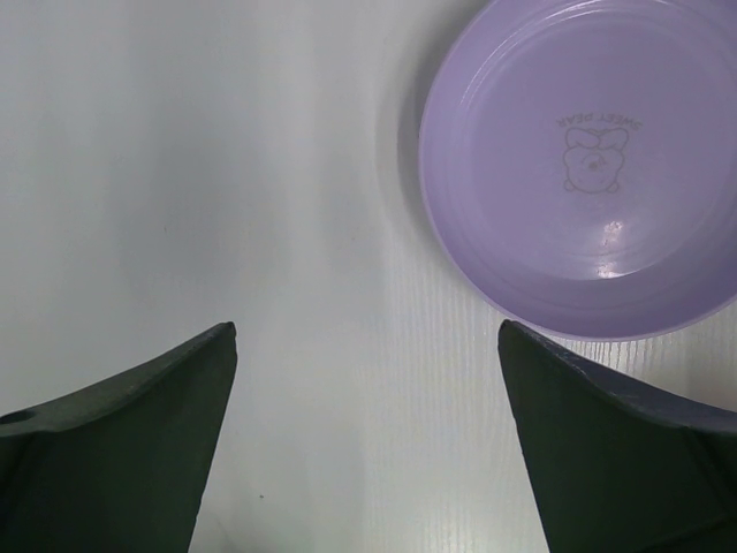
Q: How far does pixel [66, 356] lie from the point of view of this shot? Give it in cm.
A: 31.4 cm
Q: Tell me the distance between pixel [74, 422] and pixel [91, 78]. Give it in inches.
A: 11.4 in
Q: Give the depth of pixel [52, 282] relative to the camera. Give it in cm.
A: 30.7 cm
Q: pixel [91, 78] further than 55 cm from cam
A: no
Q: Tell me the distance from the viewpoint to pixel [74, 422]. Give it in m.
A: 0.073 m
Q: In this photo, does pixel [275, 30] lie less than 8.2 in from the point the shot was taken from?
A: no
